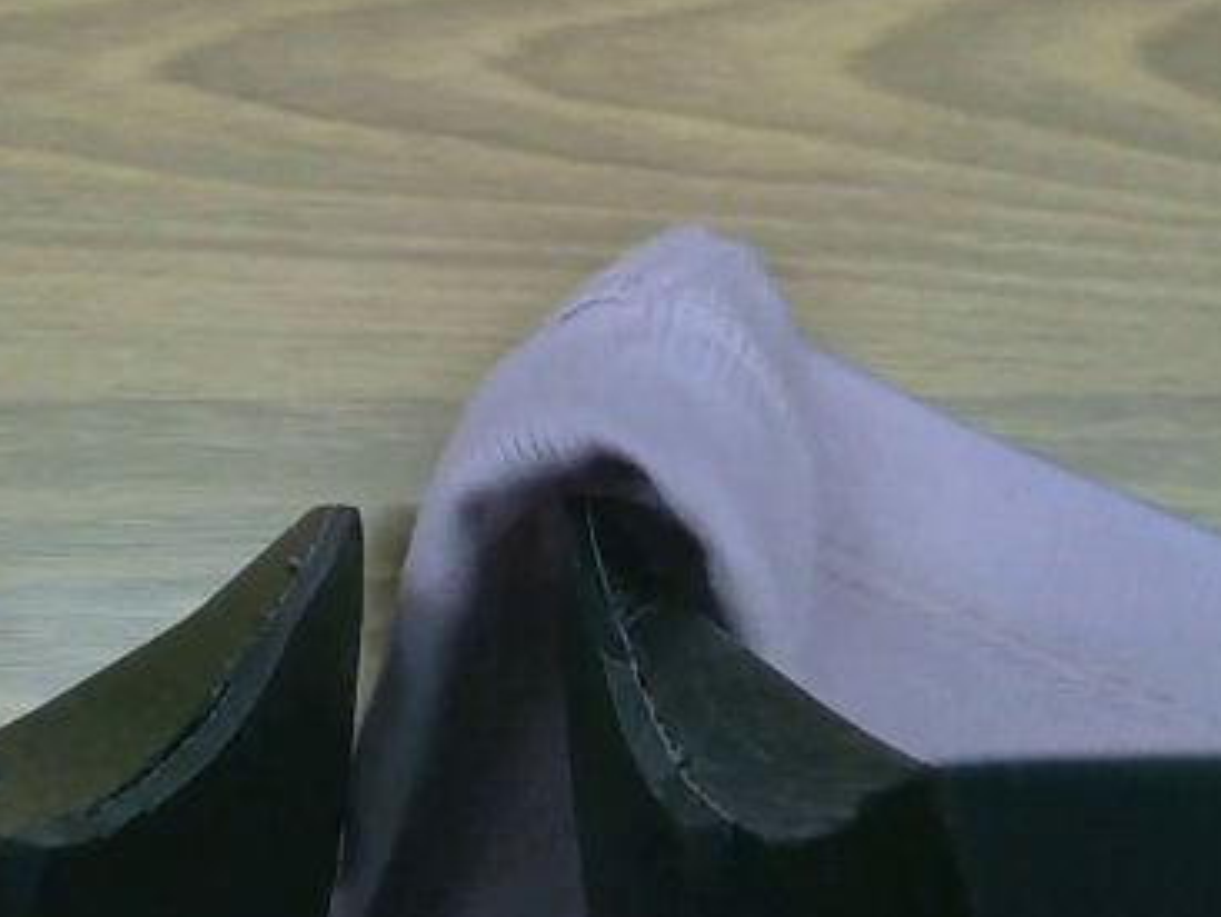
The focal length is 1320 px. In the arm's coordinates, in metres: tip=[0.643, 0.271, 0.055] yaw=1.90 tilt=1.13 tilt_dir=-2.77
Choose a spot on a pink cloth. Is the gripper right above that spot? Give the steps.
Pink cloth: pixel (982, 605)
Going straight down, the gripper lands at: (461, 537)
Gap right in the image ≈ 0.059 m
Gap up in the image ≈ -0.009 m
Image right, in the arm's axes = (cos(yaw), sin(yaw)) = (cos(1.90), sin(1.90)) = (-0.323, 0.946)
Image up, in the arm's axes = (-sin(yaw), cos(yaw)) = (-0.946, -0.323)
Move = gap right × image right + gap up × image up = 0.059 × (-0.323, 0.946) + (-0.009) × (-0.946, -0.323) = (-0.011, 0.059) m
Target = tip + move = (0.643, 0.271) + (-0.011, 0.059) = (0.632, 0.330) m
Length of the move = √((-0.011)² + 0.059²) = 0.060 m
Lined up (within 0.02 m)? 0.060 ≥ 0.02, so no
